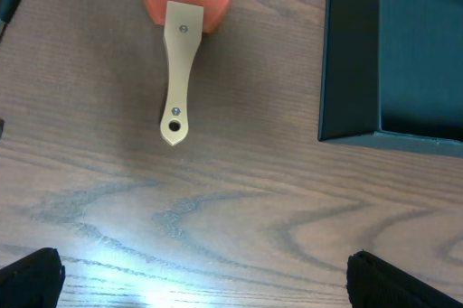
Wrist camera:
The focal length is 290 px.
Quick one: left or right to back the gripper off from the wooden handle at 184,18? Right
Will moving the gripper forward by 0.6 metres undershoot the wooden handle at 184,18 at the fingertips? Nope
